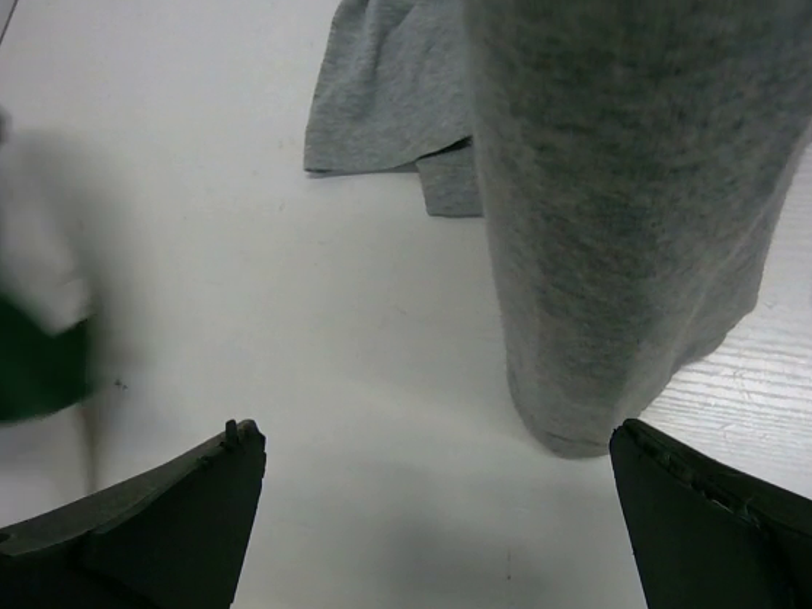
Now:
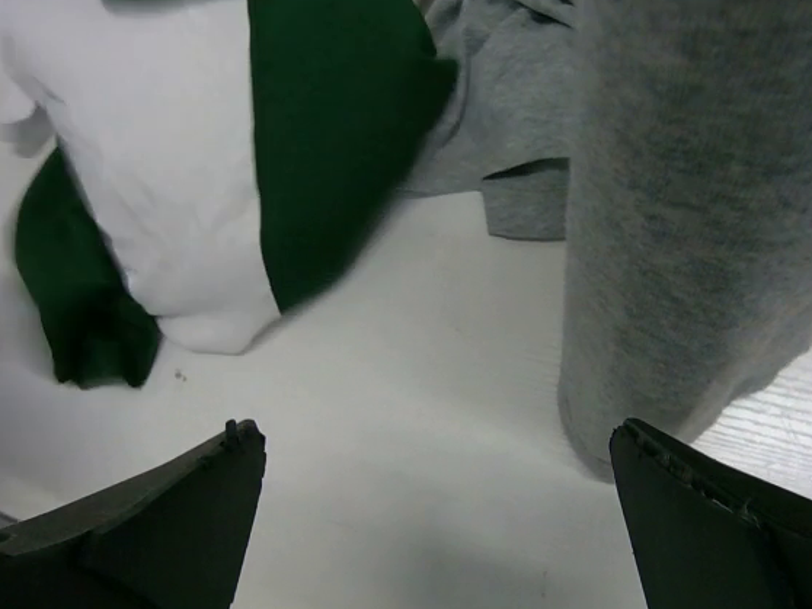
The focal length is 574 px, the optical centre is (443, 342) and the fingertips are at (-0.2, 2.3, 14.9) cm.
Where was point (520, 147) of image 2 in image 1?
[453, 124]
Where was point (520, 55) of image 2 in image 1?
[446, 27]
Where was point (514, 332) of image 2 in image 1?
[461, 311]
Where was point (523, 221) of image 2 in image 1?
[462, 198]
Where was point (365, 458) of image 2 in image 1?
[322, 453]
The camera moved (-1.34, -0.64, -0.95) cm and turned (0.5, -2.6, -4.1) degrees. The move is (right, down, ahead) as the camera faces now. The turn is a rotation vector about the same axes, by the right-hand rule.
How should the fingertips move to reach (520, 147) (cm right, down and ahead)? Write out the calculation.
Same point in image 1: (453, 124)
Lens distortion: small
Without the rotation = (453, 124) rotated by (-0.5, 2.6, 4.1) degrees = (494, 131)
Disparity in x = 494 − 520 = -26 px
Pixels from centre = 494 − 443 = 51 px
Depth = (focal length × move right − pixels from centre × move ahead) / disparity = (574 × (-1.34) − 51 × (-0.95)) / (-26) = (-769.16 − (-48.45)) / (-26) = -720.71 / (-26) = 27.7 cm
Right of the camera = (x − centre x) × depth / focal length = (520 − 443) × 27.7 / 574 = 3.7 cm
Down from the camera = (y − centre y) × depth / focal length = (147 − 342) × 27.7 / 574 = -9.4 cm
Offset = (right, down, depth) − fingertips = (3.7, -9.4, 27.7) − (-0.2, 2.3, 14.9) = (3.9, -11.7, 12.8) cm
If I closed now, would that point be between the fingertips? no
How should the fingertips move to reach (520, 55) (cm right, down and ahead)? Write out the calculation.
Same point in image 1: (446, 27)
Lens distortion: small
Without the rotation = (446, 27) rotated by (-0.5, 2.6, 4.1) degrees = (494, 35)
Disparity in x = 494 − 520 = -26 px
Pixels from centre = 494 − 443 = 51 px
Depth = (focal length × move right − pixels from centre × move ahead) / disparity = (574 × (-1.34) − 51 × (-0.95)) / (-26) = (-769.16 − (-48.45)) / (-26) = -720.71 / (-26) = 27.7 cm
Right of the camera ≈ 3.7 cm
Down from the camera ≈ -14.0 cm
Offset = (right, down, depth) − fingertips = (3.7, -14.0, 27.7) − (-0.2, 2.3, 14.9) = (3.9, -16.3, 12.8) cm
If I closed now, would that point be between the fingertips? no
